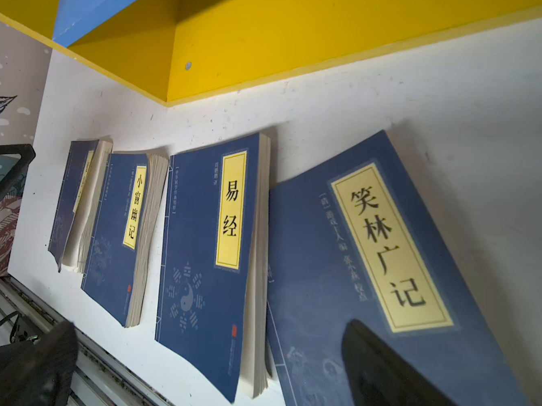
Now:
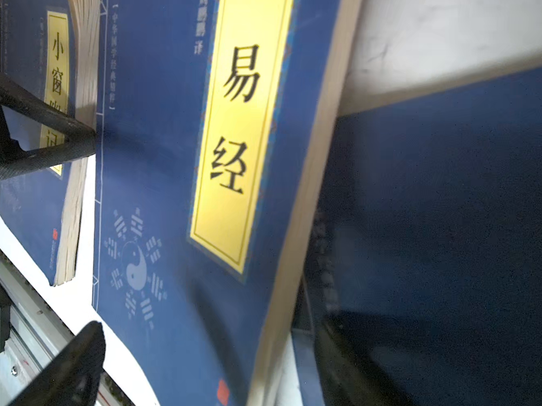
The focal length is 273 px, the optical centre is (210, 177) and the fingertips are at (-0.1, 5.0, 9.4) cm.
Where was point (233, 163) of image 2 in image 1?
[231, 224]
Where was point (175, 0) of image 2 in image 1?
[204, 165]
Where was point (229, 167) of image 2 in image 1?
[230, 227]
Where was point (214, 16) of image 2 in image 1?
[221, 171]
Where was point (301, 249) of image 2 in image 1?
[264, 251]
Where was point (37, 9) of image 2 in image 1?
[131, 165]
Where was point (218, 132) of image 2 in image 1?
[225, 213]
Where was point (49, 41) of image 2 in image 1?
[135, 179]
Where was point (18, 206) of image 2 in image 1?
[102, 279]
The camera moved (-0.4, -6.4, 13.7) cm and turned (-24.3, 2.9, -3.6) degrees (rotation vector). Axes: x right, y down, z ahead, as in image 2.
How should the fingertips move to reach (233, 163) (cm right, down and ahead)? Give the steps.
Same point in image 1: (231, 224)
Lens distortion: small, but non-square pixels can throw off triangulation
Depth ~ 9.5 cm
Right of the camera = (x - centre x) * depth / focal length = (233 - 210) * 9.5 / 273 = 0.8 cm
Down from the camera = (y - centre y) * depth / focal length = (163 - 177) * 9.5 / 273 = -0.5 cm
Offset = (right, down, depth) - fingertips = (0.8, -0.5, 9.5) - (-0.1, 5.0, 9.4) = (0.9, -5.5, 0.1) cm
Between the fingers? no
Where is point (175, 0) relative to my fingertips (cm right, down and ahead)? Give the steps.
Same point in image 1: (204, 165)
Lens distortion: small, but non-square pixels can throw off triangulation
Depth ~ 10.9 cm
Right of the camera ~ -1.4 cm
Down from the camera ~ -6.7 cm
Offset = (right, down, depth) - fingertips = (-1.4, -6.7, 10.9) - (-0.1, 5.0, 9.4) = (-1.3, -11.7, 1.5) cm
Between the fingers? no
